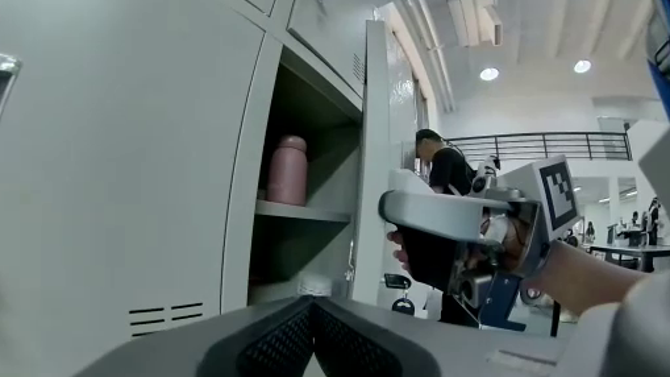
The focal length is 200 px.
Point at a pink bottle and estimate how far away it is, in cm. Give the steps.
Position in the image: (290, 165)
Opposite edges: (270, 169), (306, 171)
Size in the image = √((306 − 270)² + (171 − 169)²) = 36 px
Real size ≈ 7.0 cm
Depth = focal length × real size / size in the image = 200 × 7.0 / 36 = 38.9 cm
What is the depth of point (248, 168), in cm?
20.1
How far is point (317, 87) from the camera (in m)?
0.317
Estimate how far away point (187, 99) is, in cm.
14.9
